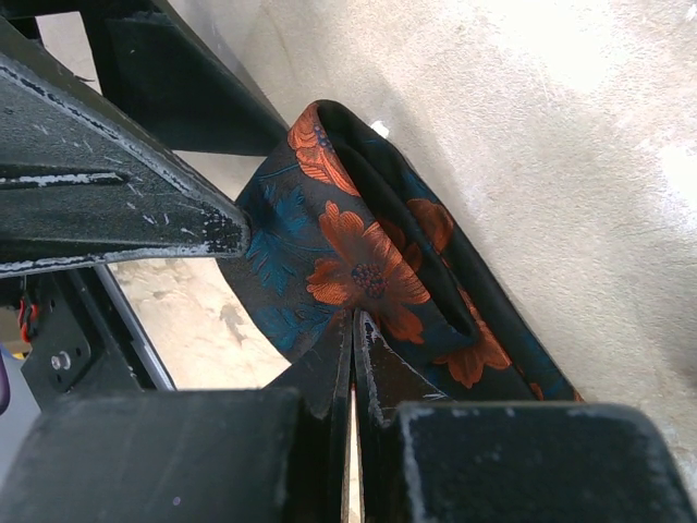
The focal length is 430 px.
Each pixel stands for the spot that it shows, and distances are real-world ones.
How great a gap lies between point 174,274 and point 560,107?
0.21 metres

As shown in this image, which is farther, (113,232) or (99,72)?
(99,72)

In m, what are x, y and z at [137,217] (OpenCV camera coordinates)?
(-0.058, -0.013, 0.112)

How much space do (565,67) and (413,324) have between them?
0.312ft

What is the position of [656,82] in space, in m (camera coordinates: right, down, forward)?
(0.088, -0.055, 0.124)

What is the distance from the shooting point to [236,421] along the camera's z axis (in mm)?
32

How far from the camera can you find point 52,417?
0.106 ft

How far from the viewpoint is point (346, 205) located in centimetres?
12.7

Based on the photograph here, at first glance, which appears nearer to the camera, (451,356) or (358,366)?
(358,366)

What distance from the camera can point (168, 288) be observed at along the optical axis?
24.9 cm

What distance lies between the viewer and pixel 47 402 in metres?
0.33

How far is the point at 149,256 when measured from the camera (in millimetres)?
118

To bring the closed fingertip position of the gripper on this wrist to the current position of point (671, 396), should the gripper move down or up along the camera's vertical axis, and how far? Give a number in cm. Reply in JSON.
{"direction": "down", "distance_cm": 2.3}

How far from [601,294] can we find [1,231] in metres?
0.18

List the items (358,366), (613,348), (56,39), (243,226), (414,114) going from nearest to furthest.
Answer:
(358,366)
(243,226)
(613,348)
(414,114)
(56,39)

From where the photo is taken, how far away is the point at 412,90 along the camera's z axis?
16.1cm

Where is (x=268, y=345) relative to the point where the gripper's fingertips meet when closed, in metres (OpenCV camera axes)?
(-0.043, 0.021, 0.067)

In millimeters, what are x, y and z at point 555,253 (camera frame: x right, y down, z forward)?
(67, -5, 144)

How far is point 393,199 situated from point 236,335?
12.6 cm

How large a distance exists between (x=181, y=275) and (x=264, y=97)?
110 millimetres

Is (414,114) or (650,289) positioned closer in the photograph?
(650,289)

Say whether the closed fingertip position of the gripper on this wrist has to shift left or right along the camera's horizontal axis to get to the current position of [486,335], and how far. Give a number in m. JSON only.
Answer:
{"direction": "right", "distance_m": 0.047}

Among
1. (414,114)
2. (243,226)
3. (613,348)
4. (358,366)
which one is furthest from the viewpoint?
(414,114)

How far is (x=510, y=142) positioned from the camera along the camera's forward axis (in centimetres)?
14.6

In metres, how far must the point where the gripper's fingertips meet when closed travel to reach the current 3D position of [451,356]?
0.04

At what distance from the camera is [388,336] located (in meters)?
0.14

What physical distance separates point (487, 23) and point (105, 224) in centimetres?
13.6
